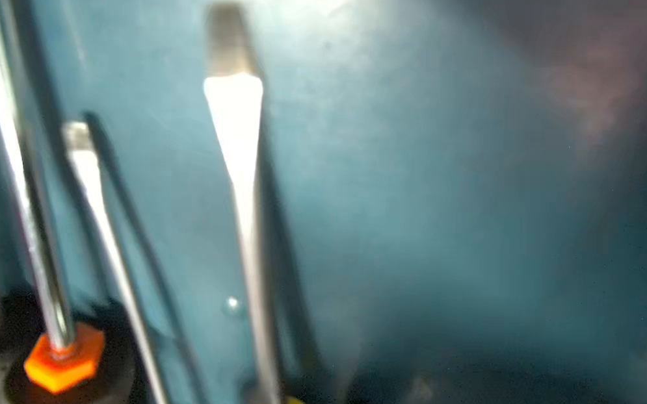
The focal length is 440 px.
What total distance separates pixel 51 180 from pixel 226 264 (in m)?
0.038

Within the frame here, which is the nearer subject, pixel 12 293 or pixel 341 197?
pixel 341 197

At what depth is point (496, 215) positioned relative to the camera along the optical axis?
0.221 ft

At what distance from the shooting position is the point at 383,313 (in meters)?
0.079

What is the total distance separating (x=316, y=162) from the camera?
0.068 meters

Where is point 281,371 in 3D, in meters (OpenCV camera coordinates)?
(-0.009, 0.031, 0.087)

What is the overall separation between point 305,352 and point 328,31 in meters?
0.058

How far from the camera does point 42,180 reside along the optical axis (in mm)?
77

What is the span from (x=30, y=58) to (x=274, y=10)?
42 millimetres

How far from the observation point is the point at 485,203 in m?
0.067

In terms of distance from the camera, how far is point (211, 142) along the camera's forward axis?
70 millimetres

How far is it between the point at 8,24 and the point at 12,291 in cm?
6.0

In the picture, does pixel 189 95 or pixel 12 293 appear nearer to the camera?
pixel 189 95

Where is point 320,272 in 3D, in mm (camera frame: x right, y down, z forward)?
(-1, 12, 78)

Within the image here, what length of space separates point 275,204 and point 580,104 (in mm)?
45

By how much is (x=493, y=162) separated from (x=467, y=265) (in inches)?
0.67

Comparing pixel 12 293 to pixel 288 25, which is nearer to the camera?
pixel 288 25

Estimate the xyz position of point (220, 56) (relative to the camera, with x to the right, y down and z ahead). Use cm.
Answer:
(-1.5, -1.9, 6.0)

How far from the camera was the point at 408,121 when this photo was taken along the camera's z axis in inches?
2.44

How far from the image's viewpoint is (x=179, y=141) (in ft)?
0.232

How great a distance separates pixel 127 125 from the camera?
7.1 cm
